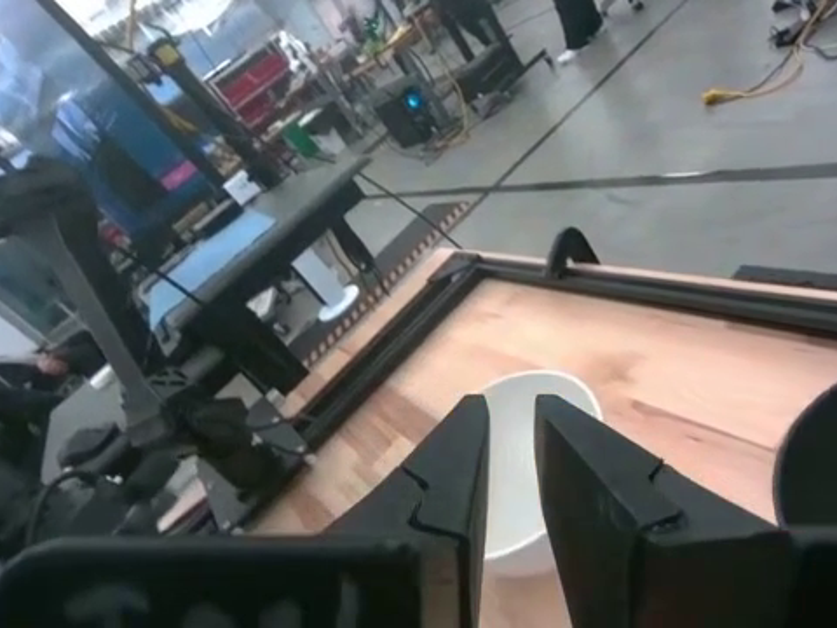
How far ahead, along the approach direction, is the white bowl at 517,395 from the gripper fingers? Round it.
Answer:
29 cm
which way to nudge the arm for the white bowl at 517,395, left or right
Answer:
right
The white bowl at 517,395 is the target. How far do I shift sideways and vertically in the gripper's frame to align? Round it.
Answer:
right by 4 cm / down by 15 cm
